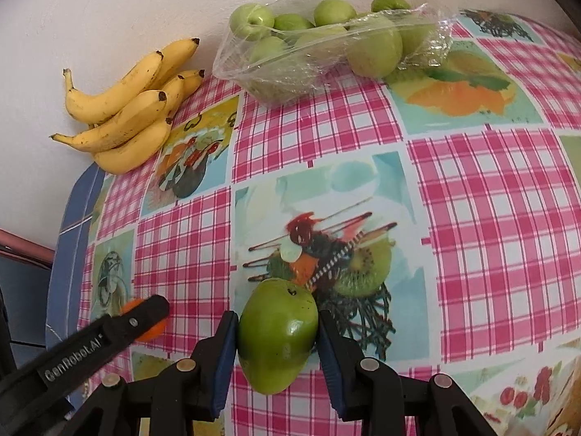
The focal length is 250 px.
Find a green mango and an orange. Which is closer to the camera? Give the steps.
Green mango: pixel (277, 338), depth: about 9.6 cm
Orange: pixel (150, 330), depth: about 16.0 cm
Compare the depths: 9.6 < 16.0
Answer: green mango
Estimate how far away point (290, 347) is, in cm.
9.7
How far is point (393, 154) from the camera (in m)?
0.13
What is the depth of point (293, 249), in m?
0.15
